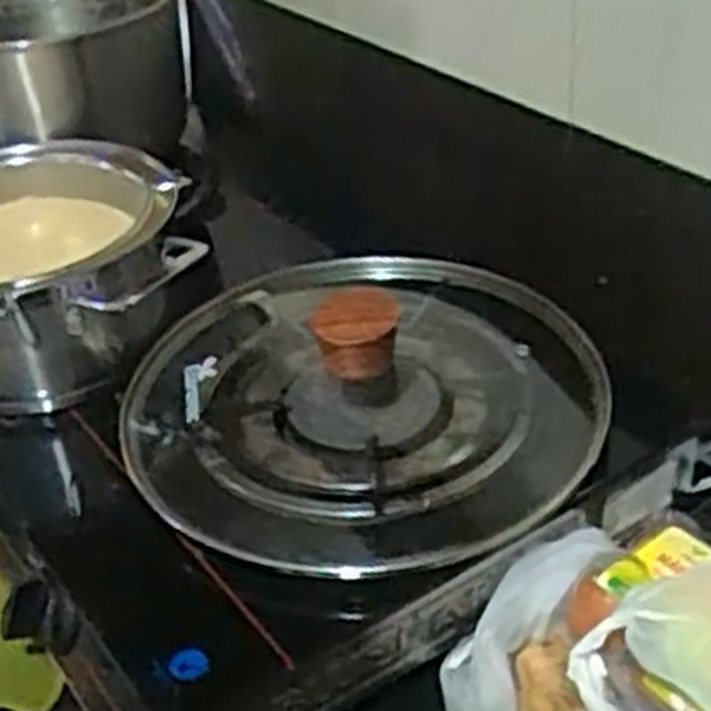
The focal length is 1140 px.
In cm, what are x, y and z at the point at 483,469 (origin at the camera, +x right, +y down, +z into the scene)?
(7.1, 6.4, 63.6)

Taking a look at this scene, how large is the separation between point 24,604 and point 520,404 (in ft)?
0.990

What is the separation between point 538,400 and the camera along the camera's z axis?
669 millimetres

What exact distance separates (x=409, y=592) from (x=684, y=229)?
31.4cm

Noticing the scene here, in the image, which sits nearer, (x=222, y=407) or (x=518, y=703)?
(x=518, y=703)

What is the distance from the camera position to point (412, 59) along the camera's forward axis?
2.909ft

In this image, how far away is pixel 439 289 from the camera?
0.768m

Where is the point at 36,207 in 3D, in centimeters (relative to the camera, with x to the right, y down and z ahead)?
(-22.7, -10.5, 82.2)

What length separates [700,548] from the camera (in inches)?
23.20

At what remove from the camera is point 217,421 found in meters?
0.687

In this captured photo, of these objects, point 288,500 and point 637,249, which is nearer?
point 288,500

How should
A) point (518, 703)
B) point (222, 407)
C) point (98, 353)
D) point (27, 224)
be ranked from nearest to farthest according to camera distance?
point (518, 703)
point (222, 407)
point (98, 353)
point (27, 224)

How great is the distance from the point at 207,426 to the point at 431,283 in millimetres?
190

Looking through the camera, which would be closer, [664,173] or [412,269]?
[664,173]

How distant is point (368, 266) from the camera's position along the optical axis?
79.9cm

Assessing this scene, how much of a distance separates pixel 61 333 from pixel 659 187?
0.386m

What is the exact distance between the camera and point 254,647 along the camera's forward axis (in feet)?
1.822

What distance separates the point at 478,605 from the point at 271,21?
64.0cm

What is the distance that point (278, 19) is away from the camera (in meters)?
1.039

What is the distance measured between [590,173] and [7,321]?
38.9cm

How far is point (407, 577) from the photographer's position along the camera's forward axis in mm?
574

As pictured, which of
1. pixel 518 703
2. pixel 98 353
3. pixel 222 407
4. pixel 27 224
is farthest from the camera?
pixel 27 224

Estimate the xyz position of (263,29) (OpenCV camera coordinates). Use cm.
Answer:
(-8.7, -30.5, 109.0)
